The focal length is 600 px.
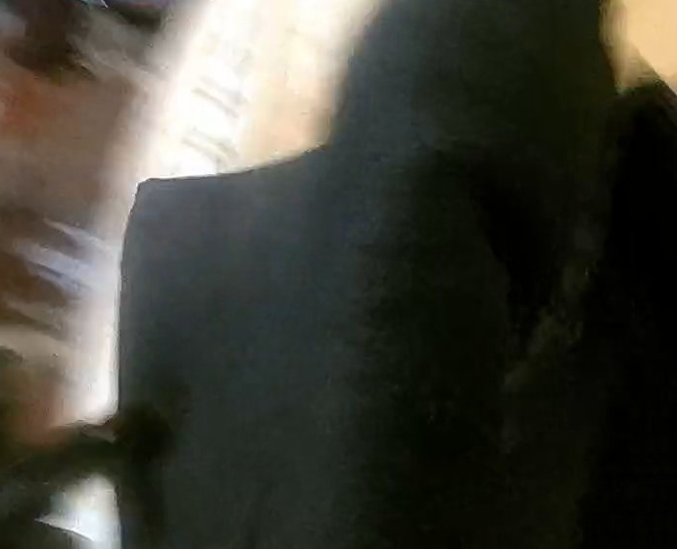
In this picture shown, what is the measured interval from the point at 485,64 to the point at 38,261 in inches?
82.37

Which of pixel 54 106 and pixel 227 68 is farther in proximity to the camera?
pixel 54 106

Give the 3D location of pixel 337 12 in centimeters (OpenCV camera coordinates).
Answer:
(-0.2, -21.8, 46.6)

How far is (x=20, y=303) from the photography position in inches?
71.34

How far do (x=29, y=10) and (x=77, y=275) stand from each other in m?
1.230

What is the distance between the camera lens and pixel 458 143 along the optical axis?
0.334ft

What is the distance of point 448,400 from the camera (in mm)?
89

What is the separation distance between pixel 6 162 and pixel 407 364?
6.295 feet

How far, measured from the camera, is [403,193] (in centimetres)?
9.9

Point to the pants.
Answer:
(426, 302)

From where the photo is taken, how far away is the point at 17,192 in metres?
1.748

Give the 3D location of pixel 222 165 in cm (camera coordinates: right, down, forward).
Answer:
(-11.7, -11.2, 60.2)

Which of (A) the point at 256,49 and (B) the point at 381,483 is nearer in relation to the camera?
(B) the point at 381,483

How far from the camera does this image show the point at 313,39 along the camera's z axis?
1.614ft

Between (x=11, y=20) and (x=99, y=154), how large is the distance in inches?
50.08

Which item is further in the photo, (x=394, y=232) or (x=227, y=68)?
(x=227, y=68)

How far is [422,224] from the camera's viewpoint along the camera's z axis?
0.097 metres

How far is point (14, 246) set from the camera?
189.7cm
